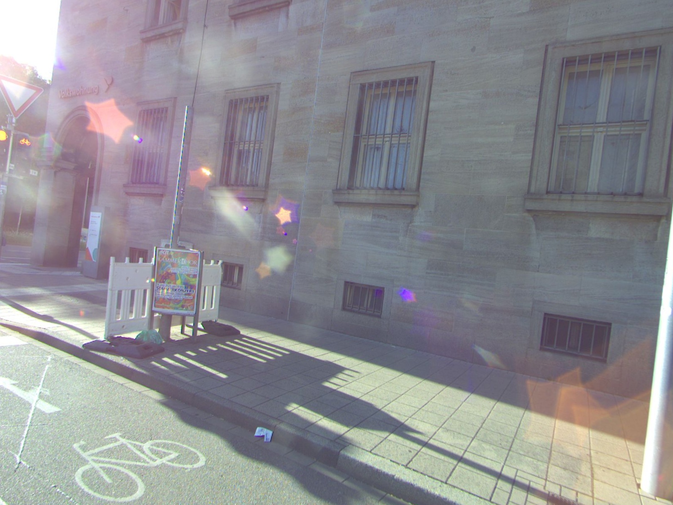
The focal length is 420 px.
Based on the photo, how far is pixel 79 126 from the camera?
526 inches

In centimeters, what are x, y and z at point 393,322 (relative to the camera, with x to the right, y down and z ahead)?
(99, 118, 724)

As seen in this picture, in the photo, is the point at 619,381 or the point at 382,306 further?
the point at 382,306

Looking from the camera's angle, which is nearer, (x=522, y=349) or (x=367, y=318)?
(x=522, y=349)

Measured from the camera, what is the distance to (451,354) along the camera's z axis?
6.67 m

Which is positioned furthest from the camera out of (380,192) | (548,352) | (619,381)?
(380,192)

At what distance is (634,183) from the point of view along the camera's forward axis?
5.98 meters

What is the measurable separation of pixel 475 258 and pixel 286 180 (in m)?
4.09

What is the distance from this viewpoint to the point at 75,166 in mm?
13820

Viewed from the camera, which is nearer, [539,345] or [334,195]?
[539,345]

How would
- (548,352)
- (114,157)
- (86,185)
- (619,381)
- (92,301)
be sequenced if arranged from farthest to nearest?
1. (86,185)
2. (114,157)
3. (92,301)
4. (548,352)
5. (619,381)

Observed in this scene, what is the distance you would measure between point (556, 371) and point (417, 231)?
2.90 meters

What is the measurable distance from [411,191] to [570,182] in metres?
2.38

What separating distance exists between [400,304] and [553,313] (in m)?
2.33

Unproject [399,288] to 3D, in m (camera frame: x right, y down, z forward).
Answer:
(1.10, 0.60, 7.23)

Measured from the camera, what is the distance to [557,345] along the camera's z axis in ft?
20.0

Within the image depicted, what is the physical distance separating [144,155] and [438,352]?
8952mm

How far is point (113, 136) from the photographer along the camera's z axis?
11.9 metres

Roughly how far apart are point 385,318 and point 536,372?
245 cm

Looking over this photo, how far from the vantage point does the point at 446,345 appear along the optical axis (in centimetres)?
673

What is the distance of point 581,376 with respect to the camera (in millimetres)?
5804

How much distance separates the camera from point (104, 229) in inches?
441

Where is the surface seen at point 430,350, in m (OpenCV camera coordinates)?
(1.54, 1.55, 6.85)
